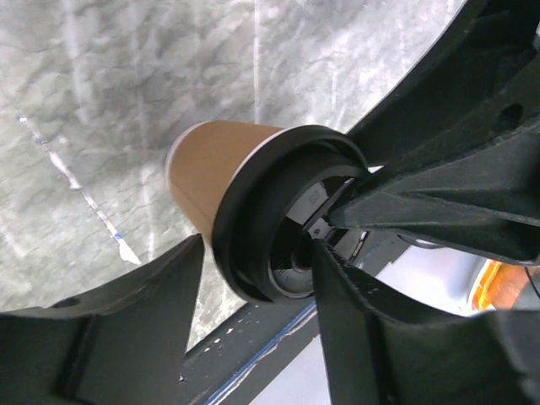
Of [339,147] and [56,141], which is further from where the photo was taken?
[56,141]

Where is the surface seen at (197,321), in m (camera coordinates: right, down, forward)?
(-0.059, 0.095, 0.269)

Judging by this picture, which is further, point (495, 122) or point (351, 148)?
point (351, 148)

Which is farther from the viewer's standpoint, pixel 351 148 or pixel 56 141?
pixel 56 141

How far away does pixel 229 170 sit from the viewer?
13.5cm

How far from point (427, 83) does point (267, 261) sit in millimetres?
94

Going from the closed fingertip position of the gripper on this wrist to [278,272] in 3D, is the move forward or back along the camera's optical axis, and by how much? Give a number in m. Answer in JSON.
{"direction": "back", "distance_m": 0.019}

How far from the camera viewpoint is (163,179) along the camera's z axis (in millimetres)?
206

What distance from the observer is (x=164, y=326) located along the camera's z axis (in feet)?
0.33

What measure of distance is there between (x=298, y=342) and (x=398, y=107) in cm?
30.1

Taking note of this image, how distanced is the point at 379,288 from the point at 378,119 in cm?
8.5

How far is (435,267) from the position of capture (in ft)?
1.84

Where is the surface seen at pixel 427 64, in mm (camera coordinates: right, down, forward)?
(63, -56, 130)

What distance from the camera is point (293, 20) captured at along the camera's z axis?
0.719 feet

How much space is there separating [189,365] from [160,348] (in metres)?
0.21

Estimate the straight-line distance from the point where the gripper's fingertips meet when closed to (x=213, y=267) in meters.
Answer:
0.12

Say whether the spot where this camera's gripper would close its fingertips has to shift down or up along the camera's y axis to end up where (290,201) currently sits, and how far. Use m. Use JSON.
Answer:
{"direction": "up", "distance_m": 0.019}

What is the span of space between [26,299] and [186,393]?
17.1cm

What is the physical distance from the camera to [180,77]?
188 mm

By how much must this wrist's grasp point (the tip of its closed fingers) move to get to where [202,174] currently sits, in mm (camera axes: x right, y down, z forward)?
(-24, -32, 3)

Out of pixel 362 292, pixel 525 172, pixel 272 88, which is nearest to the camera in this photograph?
pixel 362 292

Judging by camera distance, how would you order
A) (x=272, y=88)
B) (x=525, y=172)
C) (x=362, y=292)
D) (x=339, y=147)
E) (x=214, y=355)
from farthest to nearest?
(x=214, y=355) → (x=272, y=88) → (x=339, y=147) → (x=525, y=172) → (x=362, y=292)

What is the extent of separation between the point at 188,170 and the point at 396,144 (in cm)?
10.0

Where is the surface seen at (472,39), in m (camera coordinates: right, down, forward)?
(0.073, -0.059, 0.117)

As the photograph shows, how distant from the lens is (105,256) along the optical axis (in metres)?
0.20

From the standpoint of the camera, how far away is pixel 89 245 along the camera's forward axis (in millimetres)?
193

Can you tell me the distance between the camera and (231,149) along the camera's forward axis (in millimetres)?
144
